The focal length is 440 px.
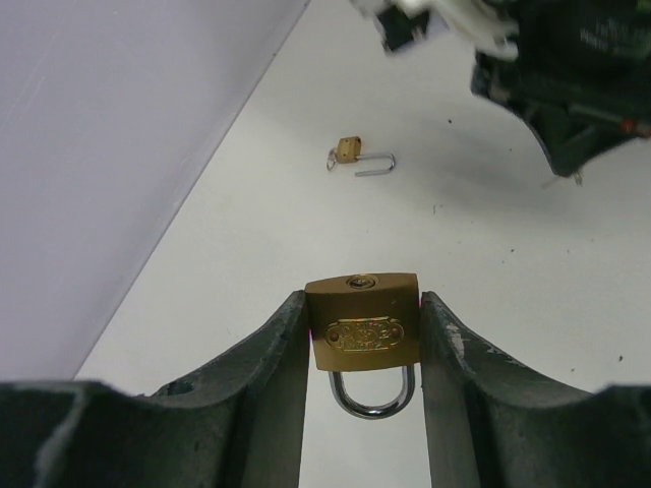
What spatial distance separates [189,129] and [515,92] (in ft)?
1.93

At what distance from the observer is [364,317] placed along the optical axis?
13.9 cm

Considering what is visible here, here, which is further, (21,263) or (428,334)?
(21,263)

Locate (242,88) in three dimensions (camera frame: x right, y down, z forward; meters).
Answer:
(-0.128, -0.245, 0.710)

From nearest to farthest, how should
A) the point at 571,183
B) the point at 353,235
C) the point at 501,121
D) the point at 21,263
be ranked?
the point at 571,183 < the point at 501,121 < the point at 353,235 < the point at 21,263

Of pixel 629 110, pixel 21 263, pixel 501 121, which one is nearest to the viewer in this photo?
pixel 629 110

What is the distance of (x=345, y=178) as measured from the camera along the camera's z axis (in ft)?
1.75

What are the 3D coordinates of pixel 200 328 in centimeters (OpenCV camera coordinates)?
(-16.7, 11.5, 61.6)

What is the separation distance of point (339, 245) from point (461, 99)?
211mm

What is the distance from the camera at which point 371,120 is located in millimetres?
534

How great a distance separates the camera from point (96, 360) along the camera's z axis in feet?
2.48

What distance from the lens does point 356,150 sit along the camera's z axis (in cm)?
52.9

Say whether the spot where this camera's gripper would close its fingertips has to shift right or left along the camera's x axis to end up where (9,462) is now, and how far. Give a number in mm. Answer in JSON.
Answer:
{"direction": "left", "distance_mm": 36}

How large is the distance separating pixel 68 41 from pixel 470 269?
0.55 metres

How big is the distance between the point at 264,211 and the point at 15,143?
317 millimetres

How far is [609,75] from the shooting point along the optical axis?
0.662 ft

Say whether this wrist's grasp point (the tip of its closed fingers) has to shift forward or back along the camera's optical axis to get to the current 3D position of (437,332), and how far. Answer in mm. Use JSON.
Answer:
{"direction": "back", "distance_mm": 44}

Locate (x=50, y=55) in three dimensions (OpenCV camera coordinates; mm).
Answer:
(-329, -227, 564)

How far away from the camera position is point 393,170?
1.617 ft

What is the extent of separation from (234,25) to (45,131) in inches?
11.59

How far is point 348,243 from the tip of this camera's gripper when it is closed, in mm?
355

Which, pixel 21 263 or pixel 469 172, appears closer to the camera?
pixel 469 172

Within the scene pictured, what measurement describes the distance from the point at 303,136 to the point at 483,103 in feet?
0.81

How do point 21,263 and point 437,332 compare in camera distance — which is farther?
point 21,263

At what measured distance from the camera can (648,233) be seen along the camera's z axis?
0.32 metres

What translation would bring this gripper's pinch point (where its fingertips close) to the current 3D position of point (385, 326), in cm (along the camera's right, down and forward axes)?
(0.5, 0.7, -1.0)

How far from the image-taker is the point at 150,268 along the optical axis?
73.5cm
